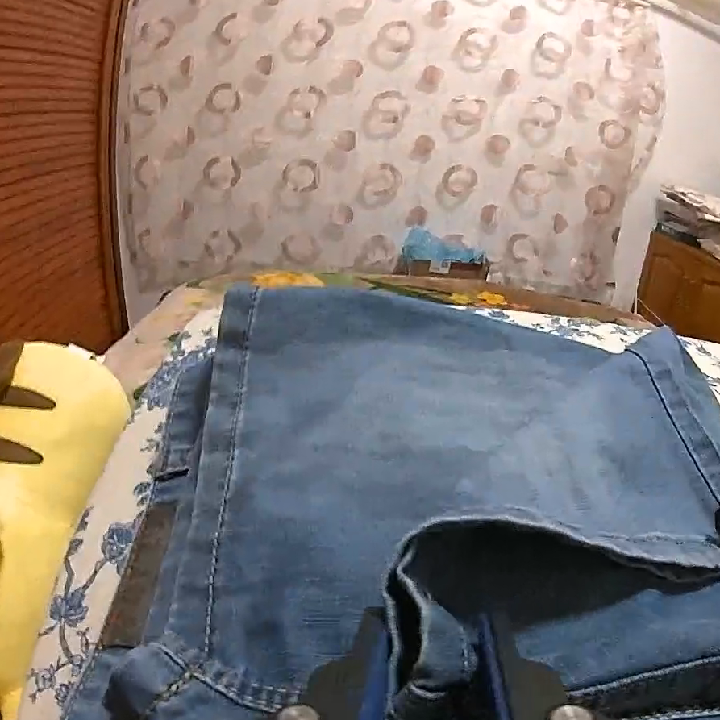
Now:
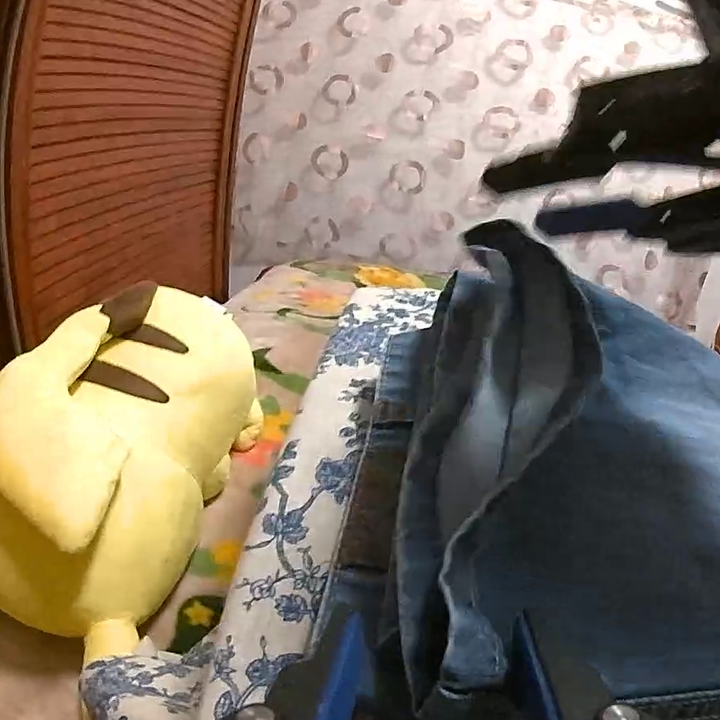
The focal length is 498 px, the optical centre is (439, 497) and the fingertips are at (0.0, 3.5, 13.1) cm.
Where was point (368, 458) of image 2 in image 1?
[147, 517]
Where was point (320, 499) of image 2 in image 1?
[103, 572]
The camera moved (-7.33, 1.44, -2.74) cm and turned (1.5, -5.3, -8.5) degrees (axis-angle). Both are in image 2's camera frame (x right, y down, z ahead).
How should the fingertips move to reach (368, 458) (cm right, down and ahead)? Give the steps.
Same point in image 1: (147, 517)
Lens distortion: too large to triangulate
Estimated depth ≈ 21.8 cm
Right of the camera = (x − centre x) × depth / focal length = (368 − 439) × 21.8 / 498 = -3.1 cm
Down from the camera = (y − centre y) × depth / focal length = (458 − 497) × 21.8 / 498 = -1.7 cm
From the fingertips = (right, down, depth) − fingertips = (-3.1, -1.7, 21.8) − (0.0, 3.5, 13.1) = (-3.1, -5.2, 8.7) cm
Between the fingers? no
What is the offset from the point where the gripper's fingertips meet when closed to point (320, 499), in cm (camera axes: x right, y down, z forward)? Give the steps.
Same point in image 1: (103, 572)
Lens distortion: too large to triangulate
Estimated depth ≈ 20.4 cm
Right of the camera = (x − centre x) × depth / focal length = (320 − 439) × 20.4 / 498 = -4.9 cm
Down from the camera = (y − centre y) × depth / focal length = (499 − 497) × 20.4 / 498 = 0.1 cm
From the fingertips = (right, down, depth) − fingertips = (-4.9, 0.1, 20.4) − (0.0, 3.5, 13.1) = (-4.9, -3.4, 7.3) cm
Between the fingers? no
